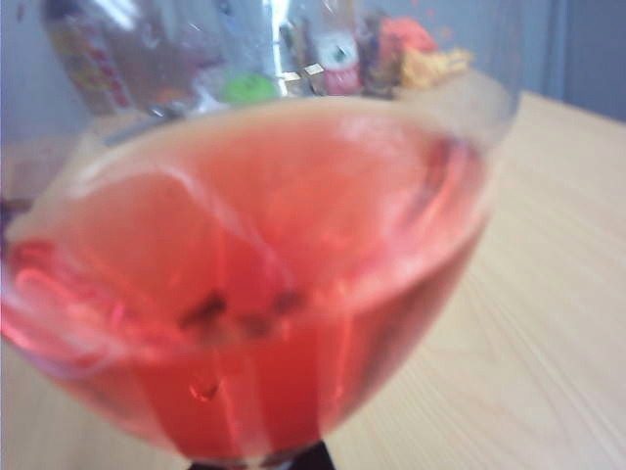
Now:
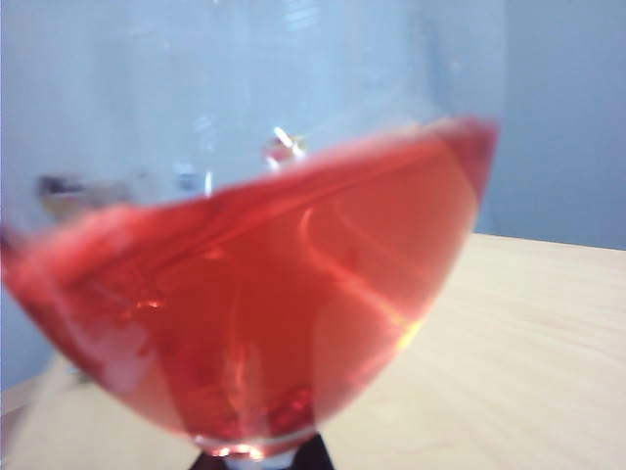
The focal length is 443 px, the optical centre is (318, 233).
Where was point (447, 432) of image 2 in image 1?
[472, 332]
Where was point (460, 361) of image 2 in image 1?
[503, 256]
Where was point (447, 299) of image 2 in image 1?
[503, 179]
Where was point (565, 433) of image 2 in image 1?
[610, 366]
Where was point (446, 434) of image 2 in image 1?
[471, 334]
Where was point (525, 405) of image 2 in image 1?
[569, 323]
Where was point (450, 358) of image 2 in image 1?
[492, 250]
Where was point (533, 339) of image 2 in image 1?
[596, 247]
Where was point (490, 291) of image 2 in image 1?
[557, 179]
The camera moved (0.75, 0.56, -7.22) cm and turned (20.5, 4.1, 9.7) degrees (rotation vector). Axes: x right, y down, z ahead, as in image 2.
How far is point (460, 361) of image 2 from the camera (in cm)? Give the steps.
Same point in image 1: (503, 256)
Lens distortion: small
Corrected for the turn = (503, 256) rotated by (-20.5, -4.1, -9.7) degrees = (494, 390)
Shift in x = 494 - 460 = 34 px
Pixels from centre = 494 - 318 = 176 px
Depth = (focal length · move right - pixels from centre · move ahead) / shift = (443 · 0.75 - 176 · (-7.22)) / 34 = (332.25 - (-1270.72)) / 34 = 1602.97 / 34 = 47.1 cm
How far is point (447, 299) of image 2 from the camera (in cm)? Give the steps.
Same point in image 1: (503, 179)
Lens distortion: small
Corrected for the turn = (503, 179) rotated by (-20.5, -4.1, -9.7) degrees = (470, 311)
Shift in x = 470 - 447 = 23 px
Pixels from centre = 470 - 318 = 152 px
Depth = (focal length · move right - pixels from centre · move ahead) / shift = (443 · 0.75 - 152 · (-7.22)) / 23 = (332.25 - (-1097.44)) / 23 = 1429.69 / 23 = 62.2 cm
